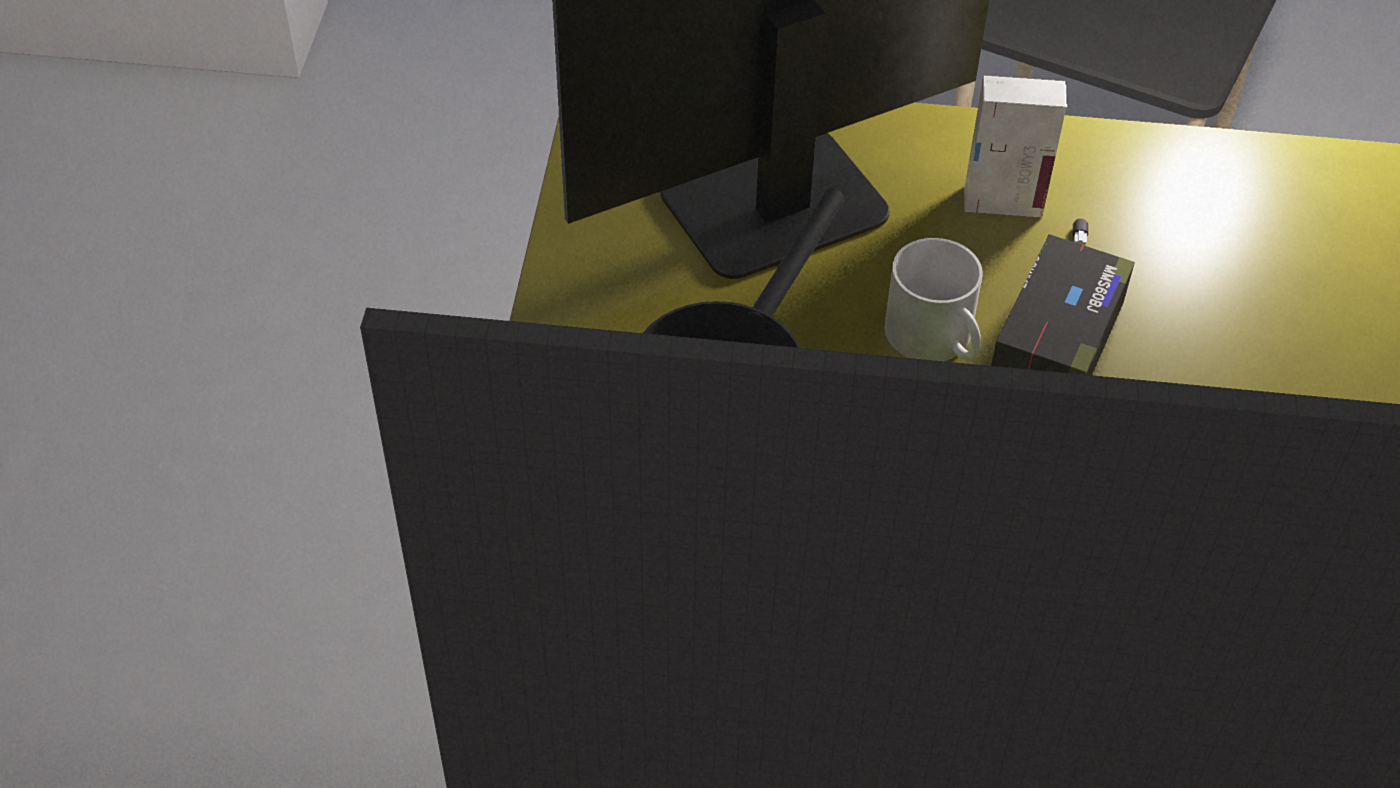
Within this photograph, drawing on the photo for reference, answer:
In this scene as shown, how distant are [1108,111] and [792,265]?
1873 mm

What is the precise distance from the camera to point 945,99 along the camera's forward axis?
3.58m

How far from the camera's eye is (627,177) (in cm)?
192.7

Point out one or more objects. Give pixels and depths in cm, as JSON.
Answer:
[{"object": "plug", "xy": [1080, 231], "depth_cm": 204.2}, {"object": "mug", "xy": [928, 318], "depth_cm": 188.2}]

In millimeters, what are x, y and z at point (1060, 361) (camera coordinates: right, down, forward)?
(359, -32, 1850)

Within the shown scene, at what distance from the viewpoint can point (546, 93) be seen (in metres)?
3.57

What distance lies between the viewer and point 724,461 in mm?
1443

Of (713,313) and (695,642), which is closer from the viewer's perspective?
(695,642)

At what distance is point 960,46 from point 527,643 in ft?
2.72

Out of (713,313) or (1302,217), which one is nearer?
(713,313)

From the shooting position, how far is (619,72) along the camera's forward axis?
181.5 cm

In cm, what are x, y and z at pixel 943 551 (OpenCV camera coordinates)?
(19.7, 12.7, 150.1)

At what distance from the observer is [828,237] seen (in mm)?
2034

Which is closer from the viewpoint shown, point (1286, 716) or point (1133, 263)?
point (1286, 716)

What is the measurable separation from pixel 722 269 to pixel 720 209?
9.2 centimetres

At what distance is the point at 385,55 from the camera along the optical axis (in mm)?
3639

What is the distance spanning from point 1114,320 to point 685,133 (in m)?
0.49

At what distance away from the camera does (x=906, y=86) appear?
6.686 feet
